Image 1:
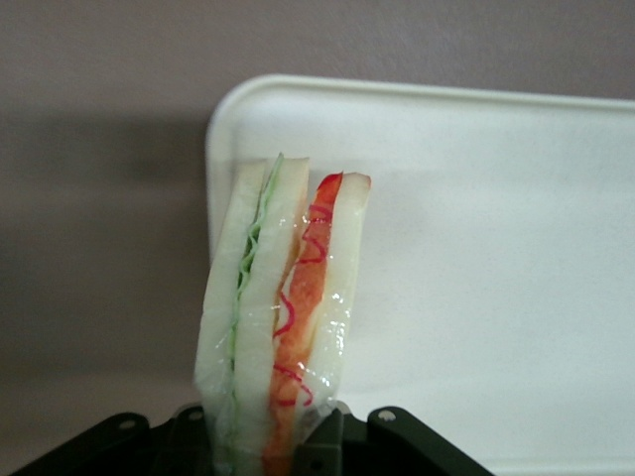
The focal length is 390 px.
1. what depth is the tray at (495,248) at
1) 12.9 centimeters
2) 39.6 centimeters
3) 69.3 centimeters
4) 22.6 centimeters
4)
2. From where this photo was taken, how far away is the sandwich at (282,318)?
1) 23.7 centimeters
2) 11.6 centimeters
2)
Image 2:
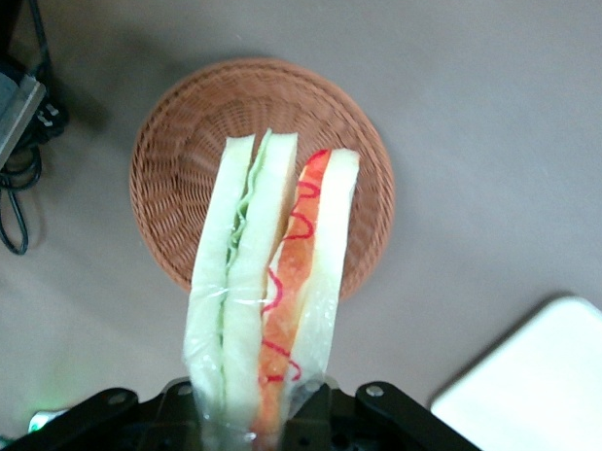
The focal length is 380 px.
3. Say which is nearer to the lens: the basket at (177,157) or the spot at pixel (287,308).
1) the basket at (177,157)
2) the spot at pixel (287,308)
2)
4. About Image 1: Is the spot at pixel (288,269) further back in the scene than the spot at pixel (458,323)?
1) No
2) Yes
1)
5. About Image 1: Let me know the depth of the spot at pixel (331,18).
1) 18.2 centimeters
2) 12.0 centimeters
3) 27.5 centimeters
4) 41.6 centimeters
1)
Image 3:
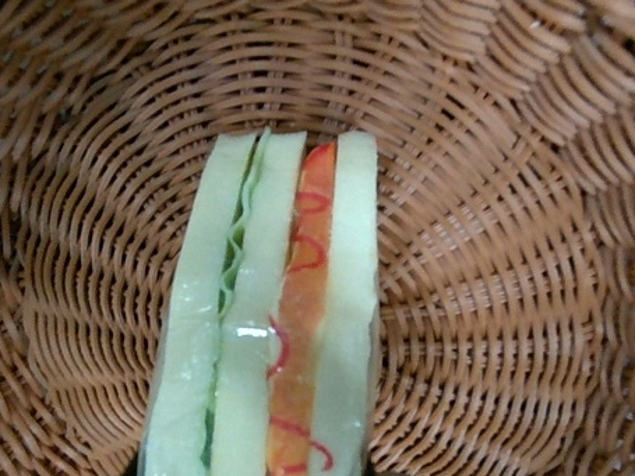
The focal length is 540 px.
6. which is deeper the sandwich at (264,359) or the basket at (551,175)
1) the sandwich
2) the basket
2)
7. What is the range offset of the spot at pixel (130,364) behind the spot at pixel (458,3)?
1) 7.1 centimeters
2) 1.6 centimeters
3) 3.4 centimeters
1)
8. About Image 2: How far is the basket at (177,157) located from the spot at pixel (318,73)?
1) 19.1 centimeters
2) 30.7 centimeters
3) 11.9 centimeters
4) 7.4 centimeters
1)
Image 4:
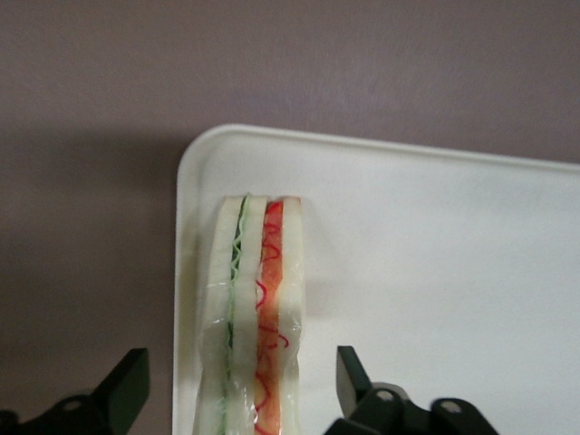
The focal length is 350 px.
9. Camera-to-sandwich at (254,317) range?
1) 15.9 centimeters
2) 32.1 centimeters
1)
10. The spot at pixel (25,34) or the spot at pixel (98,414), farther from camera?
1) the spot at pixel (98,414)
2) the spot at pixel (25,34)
2)
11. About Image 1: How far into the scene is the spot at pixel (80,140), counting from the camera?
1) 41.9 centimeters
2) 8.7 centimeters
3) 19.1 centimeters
3)
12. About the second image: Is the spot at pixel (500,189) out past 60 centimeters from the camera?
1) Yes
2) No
2)
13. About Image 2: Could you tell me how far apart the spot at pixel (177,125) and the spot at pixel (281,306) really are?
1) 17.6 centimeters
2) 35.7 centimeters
2)
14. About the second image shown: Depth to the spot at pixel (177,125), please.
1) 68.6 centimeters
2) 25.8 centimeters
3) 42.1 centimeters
3)
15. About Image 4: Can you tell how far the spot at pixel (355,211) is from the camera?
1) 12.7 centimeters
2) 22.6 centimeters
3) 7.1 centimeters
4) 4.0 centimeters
2)
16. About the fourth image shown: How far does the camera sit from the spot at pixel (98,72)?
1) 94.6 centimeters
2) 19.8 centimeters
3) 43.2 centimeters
2)
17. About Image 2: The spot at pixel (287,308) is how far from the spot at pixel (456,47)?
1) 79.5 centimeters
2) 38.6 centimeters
2)
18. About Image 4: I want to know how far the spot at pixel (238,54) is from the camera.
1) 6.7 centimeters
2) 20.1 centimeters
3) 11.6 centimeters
2)
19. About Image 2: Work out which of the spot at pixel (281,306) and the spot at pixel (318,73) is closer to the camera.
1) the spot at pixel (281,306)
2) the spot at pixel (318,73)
1)
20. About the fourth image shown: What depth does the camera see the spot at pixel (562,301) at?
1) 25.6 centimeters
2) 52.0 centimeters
1)
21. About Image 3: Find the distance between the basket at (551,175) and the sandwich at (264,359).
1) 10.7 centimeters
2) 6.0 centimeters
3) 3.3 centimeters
1)
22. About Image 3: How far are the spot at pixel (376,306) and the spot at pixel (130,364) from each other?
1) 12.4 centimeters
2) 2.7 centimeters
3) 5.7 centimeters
1)
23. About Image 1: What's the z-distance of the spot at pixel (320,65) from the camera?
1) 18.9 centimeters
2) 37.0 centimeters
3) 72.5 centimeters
1)
